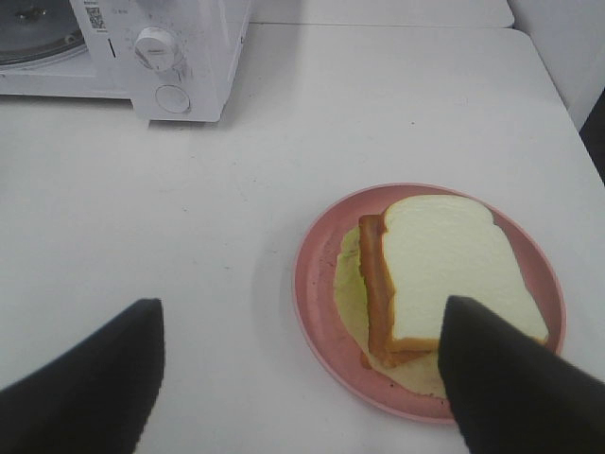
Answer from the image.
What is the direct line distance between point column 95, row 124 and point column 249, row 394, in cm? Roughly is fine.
37 cm
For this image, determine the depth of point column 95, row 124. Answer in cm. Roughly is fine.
54 cm
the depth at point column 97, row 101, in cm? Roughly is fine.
57 cm
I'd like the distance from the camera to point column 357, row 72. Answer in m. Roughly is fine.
0.61 m
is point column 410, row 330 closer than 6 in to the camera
No
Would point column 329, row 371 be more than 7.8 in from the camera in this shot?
Yes
